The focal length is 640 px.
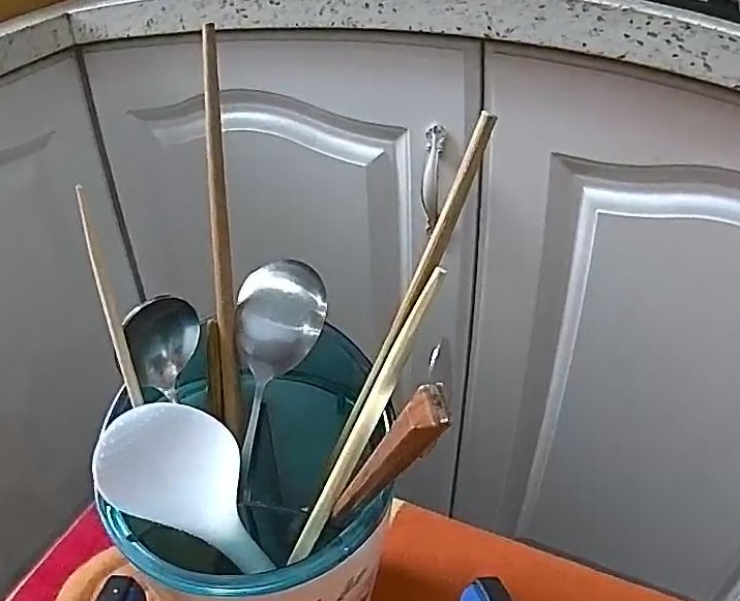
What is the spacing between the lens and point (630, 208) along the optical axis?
475mm

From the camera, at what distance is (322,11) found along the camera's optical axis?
1.573ft

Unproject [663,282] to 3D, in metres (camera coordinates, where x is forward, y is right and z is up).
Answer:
(0.491, 0.243, 0.024)

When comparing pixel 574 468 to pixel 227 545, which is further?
pixel 574 468

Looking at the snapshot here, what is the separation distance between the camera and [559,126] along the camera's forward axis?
1.540ft

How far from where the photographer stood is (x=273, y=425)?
0.940 feet

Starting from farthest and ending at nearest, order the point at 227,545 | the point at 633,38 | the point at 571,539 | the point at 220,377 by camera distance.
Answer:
the point at 571,539
the point at 633,38
the point at 220,377
the point at 227,545

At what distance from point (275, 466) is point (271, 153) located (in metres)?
0.394

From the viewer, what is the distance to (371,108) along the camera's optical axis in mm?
533

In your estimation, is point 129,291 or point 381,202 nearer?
point 381,202

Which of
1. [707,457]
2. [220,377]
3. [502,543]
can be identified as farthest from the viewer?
[707,457]

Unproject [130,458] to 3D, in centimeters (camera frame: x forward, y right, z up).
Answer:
(20.9, -8.5, -5.5)

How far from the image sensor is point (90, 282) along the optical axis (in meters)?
0.745

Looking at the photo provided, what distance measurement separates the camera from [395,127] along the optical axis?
0.535m

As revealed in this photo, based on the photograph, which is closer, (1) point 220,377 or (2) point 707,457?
(1) point 220,377

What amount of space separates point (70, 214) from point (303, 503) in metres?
0.556

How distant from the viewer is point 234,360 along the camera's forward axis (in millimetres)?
272

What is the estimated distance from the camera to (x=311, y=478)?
0.279 meters

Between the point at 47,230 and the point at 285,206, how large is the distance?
0.279 meters

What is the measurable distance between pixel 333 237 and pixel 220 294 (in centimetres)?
37.2

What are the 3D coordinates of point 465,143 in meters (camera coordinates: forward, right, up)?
(0.515, 0.080, 0.131)

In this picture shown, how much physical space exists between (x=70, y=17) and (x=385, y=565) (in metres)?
0.615

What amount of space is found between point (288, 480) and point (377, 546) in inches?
2.63
